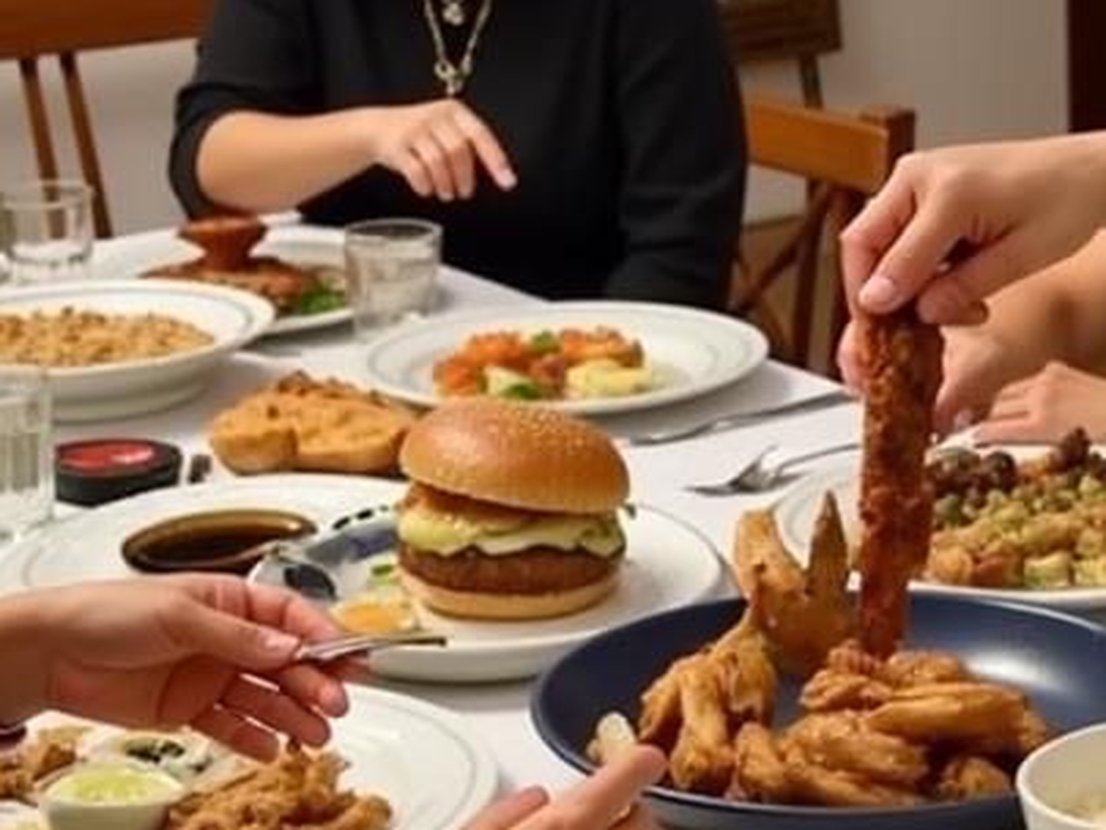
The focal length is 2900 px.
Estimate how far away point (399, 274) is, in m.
2.705
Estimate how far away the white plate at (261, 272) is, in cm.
311.9
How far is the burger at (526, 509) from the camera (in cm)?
192.7
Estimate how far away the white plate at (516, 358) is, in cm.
263.7
